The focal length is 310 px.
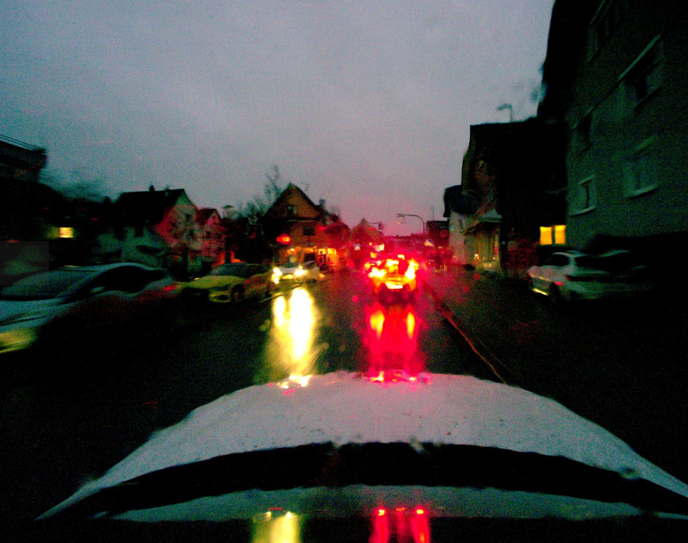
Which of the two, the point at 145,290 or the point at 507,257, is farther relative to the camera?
the point at 507,257

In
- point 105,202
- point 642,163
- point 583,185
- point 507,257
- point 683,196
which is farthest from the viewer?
point 507,257

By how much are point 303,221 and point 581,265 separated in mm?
41953

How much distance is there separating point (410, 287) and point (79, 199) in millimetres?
11583

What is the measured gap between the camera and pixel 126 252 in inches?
1546

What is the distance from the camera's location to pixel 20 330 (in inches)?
211

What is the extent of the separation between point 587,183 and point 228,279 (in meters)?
13.2

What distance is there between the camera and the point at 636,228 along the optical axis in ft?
24.2

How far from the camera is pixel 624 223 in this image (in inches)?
310

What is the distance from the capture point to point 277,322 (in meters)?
7.80

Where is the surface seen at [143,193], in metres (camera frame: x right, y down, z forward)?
(-26.08, -10.21, 42.67)

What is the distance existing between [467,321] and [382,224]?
32889 mm

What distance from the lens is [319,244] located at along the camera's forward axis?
46.6m

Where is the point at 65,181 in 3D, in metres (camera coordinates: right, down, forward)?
(-9.33, -3.00, 11.24)

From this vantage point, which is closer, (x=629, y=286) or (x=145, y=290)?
(x=629, y=286)

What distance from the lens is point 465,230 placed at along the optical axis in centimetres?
2570

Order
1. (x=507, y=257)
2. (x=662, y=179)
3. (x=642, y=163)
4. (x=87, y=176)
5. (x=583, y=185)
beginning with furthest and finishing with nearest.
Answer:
1. (x=507, y=257)
2. (x=87, y=176)
3. (x=583, y=185)
4. (x=642, y=163)
5. (x=662, y=179)

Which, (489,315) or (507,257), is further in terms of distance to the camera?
(507,257)

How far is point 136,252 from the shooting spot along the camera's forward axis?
3922cm

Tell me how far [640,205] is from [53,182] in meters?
17.7

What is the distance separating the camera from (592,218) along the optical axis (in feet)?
32.1

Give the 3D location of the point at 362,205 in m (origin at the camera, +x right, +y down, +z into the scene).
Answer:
(2.58, -8.31, 38.96)

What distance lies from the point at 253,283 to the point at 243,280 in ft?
2.23
